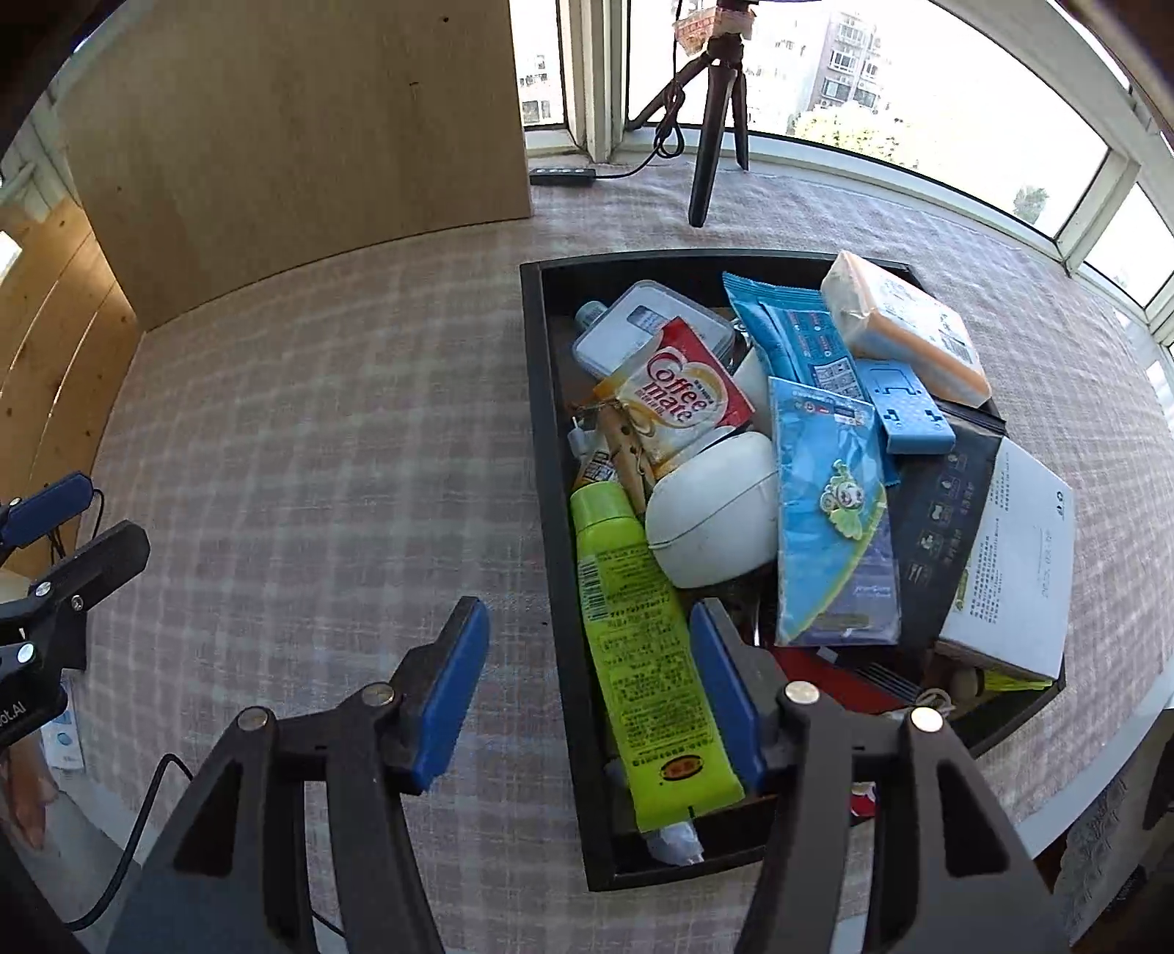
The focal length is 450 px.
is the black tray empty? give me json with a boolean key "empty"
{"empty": false}

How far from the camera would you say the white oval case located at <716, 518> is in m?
0.15 meters

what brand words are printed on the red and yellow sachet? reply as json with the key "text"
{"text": "Coffee mate"}

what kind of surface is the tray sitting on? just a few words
a checked cloth by the windows

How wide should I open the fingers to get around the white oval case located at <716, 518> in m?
0.05 meters

